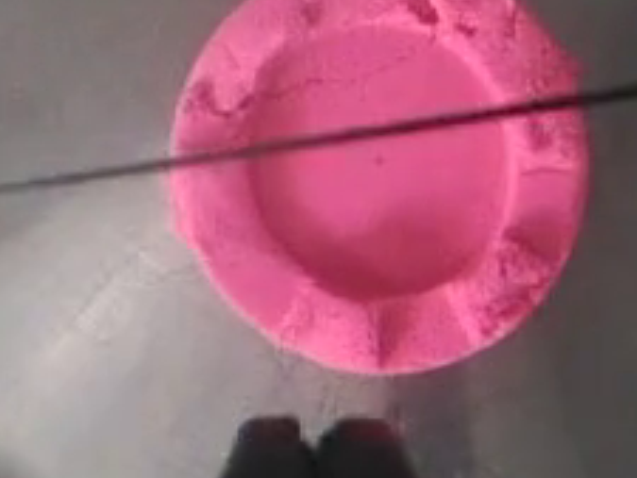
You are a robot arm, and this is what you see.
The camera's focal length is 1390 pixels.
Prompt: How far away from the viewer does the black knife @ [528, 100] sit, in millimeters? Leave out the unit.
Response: 200

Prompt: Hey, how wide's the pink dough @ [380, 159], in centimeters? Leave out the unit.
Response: 6.2

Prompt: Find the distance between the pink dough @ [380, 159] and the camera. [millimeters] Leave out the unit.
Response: 204

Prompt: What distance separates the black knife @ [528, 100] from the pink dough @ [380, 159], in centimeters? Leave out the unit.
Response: 2.3

